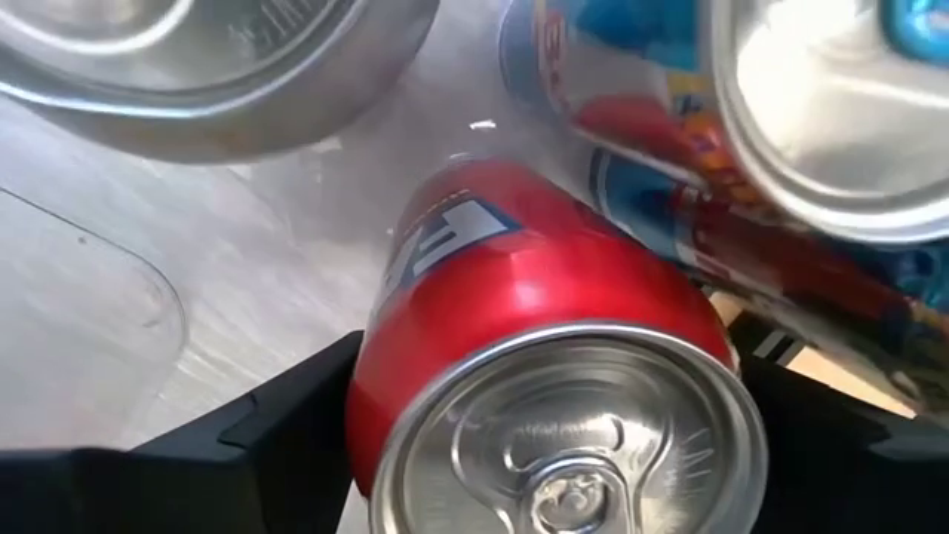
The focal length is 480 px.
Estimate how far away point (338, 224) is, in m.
0.177
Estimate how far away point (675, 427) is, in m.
0.076
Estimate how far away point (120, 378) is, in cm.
18.1
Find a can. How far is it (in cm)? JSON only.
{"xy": [552, 413], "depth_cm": 7.5}
